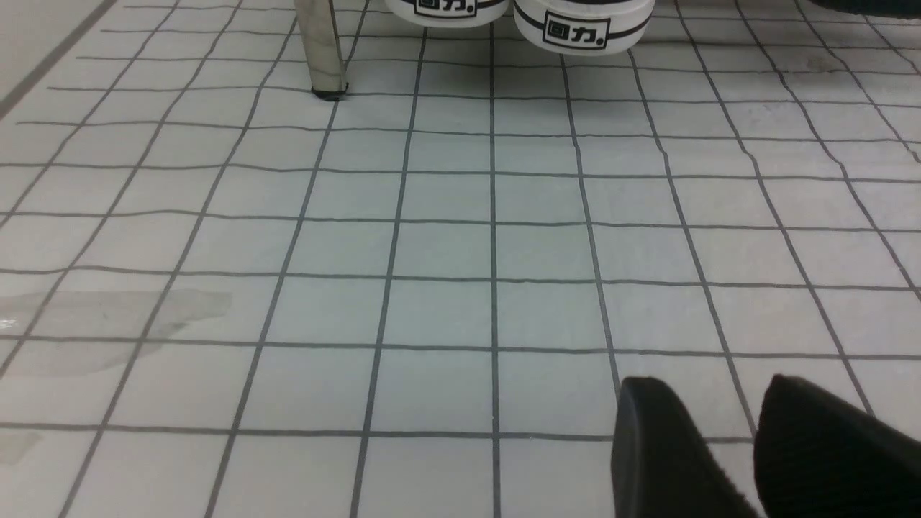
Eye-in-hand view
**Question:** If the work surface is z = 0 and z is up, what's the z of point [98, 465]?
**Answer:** 0.0cm

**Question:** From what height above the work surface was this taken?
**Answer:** 21.6cm

